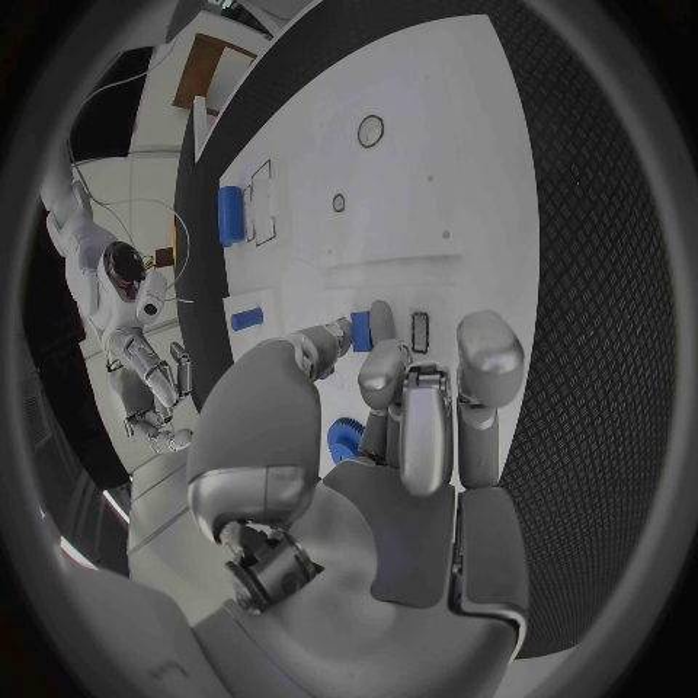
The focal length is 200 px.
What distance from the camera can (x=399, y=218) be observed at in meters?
0.132

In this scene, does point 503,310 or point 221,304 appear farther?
point 221,304

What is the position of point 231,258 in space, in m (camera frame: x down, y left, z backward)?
(-0.125, 0.198, -0.282)

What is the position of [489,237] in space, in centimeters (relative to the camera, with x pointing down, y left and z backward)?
(-6.0, -9.0, -10.3)

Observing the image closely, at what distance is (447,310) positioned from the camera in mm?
129

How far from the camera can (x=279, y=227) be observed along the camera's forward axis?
202mm

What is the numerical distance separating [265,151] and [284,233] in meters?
0.107

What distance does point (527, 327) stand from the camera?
0.325 ft

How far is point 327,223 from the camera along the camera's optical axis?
0.167 meters

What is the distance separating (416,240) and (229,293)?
32.0 cm

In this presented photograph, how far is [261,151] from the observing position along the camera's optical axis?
0.196m

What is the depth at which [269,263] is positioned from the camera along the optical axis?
0.737 feet

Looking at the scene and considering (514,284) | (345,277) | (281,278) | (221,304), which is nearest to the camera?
(514,284)

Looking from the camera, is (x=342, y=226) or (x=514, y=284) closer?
(x=514, y=284)

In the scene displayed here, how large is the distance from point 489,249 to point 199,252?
21.83 inches

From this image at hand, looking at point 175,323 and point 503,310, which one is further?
point 175,323

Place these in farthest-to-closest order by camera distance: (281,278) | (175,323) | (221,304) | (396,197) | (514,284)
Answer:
(175,323) → (221,304) → (281,278) → (396,197) → (514,284)

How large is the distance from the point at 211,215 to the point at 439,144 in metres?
0.421

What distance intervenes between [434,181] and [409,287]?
66 millimetres

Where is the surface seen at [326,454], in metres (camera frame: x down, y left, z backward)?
(0.107, 0.032, -0.244)

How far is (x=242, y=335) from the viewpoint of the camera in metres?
0.297

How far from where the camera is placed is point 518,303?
100mm

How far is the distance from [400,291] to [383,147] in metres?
0.095
